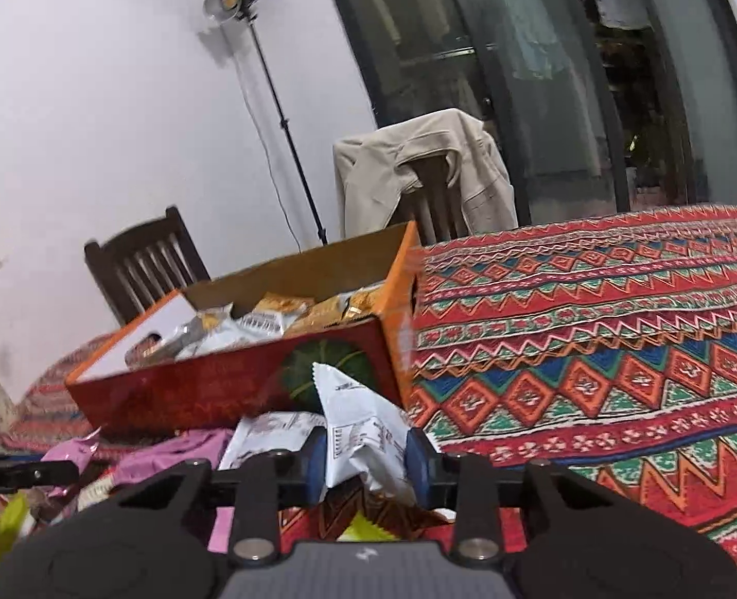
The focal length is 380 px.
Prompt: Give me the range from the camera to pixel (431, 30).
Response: I'd say 62.1 inches.

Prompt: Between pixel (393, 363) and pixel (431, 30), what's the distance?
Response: The distance is about 78.6 inches.

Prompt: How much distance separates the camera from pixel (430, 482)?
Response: I'd estimate 3.5 inches.

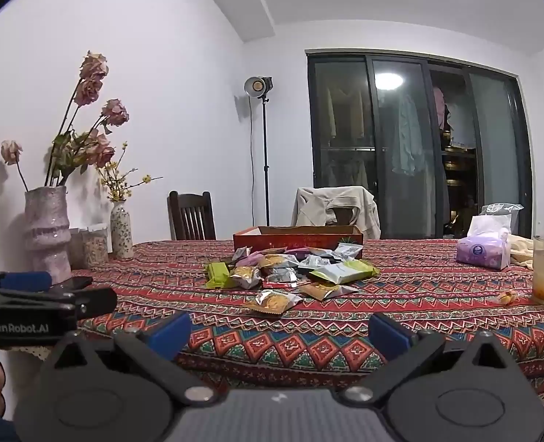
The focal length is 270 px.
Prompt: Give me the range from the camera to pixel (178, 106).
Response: I'd say 52.6 inches.

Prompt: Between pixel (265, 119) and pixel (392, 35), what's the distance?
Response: The distance is about 59.9 inches.

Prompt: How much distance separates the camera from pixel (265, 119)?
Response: I'd estimate 88.4 inches.

